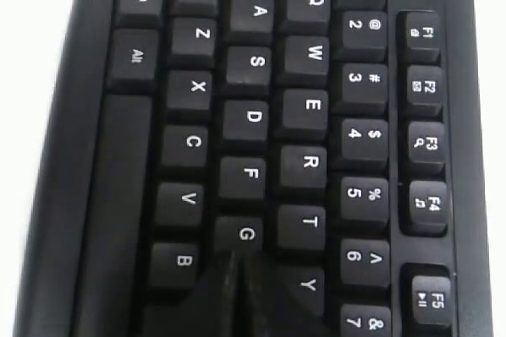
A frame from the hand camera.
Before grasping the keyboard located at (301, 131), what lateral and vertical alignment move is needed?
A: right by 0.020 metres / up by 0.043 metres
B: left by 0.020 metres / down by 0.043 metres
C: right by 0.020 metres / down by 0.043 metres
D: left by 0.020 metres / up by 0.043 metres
A
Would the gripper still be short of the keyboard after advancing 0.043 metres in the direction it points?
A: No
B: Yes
A
